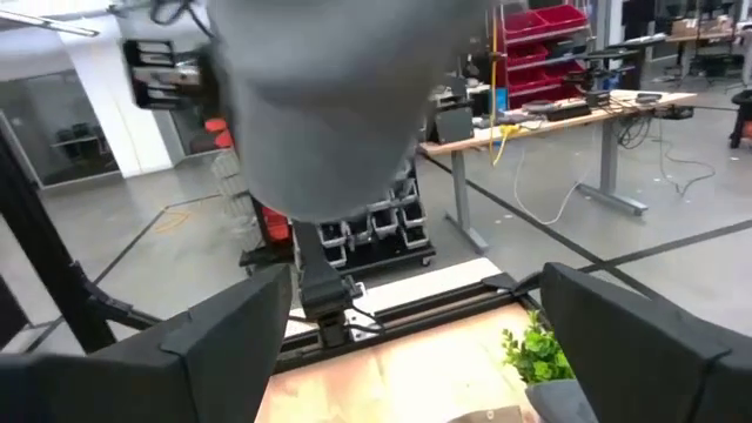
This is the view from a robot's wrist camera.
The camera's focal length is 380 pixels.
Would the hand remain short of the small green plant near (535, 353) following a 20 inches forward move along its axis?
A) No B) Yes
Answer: A
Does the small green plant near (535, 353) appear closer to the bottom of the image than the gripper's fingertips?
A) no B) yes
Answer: B
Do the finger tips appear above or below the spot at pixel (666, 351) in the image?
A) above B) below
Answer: A
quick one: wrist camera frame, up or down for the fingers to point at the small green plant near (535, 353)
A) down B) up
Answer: A
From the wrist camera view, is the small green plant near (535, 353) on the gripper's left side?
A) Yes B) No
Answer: B
